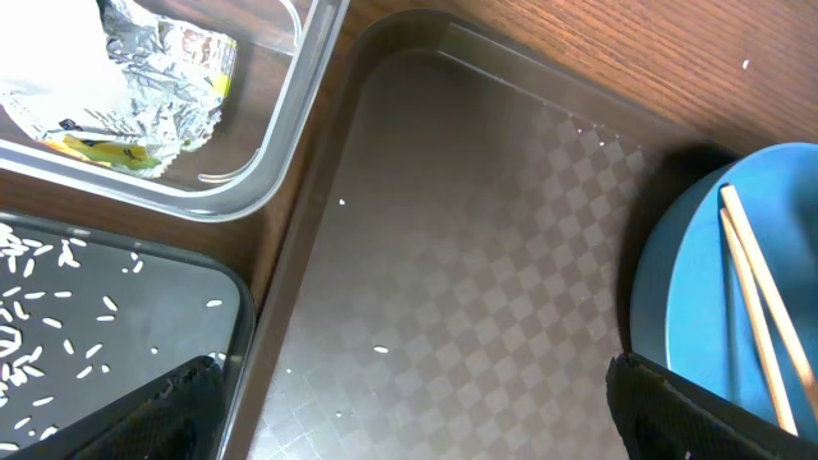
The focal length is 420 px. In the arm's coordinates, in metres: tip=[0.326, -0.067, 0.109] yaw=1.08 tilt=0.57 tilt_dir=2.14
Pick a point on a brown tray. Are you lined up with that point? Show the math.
Brown tray: at (492, 171)
Where the gripper would land: (339, 306)
Offset right in the image: about 0.083 m
Offset up in the image: about 0.072 m
Image right, in the arm's axes = (cos(yaw), sin(yaw)) = (cos(1.08), sin(1.08)) = (0.471, 0.882)
Image up, in the arm's axes = (-sin(yaw), cos(yaw)) = (-0.882, 0.471)
Move = offset right * image right + offset up * image up = 0.083 * (0.471, 0.882) + 0.072 * (-0.882, 0.471) = (-0.024, 0.107) m
Target = tip + move = (0.326, -0.067) + (-0.024, 0.107) = (0.302, 0.040) m
Distance to move = sqrt((-0.024)^2 + 0.107^2) = 0.110 m
Lined up (within 0.02 m)? 0.110 >= 0.02, so no
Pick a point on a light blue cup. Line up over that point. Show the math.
Light blue cup: at (692, 332)
Where the gripper would land: (339, 306)
Offset right in the image: about 0.224 m
Offset up in the image: about -0.023 m
Image right, in the arm's axes = (cos(yaw), sin(yaw)) = (cos(1.08), sin(1.08)) = (0.471, 0.882)
Image up, in the arm's axes = (-sin(yaw), cos(yaw)) = (-0.882, 0.471)
Move = offset right * image right + offset up * image up = 0.224 * (0.471, 0.882) + (-0.023) * (-0.882, 0.471) = (0.126, 0.187) m
Target = tip + move = (0.326, -0.067) + (0.126, 0.187) = (0.452, 0.120) m
Distance to move = sqrt(0.126^2 + 0.187^2) = 0.225 m
Lined up before the move (within 0.02 m)? 0.225 >= 0.02, so no
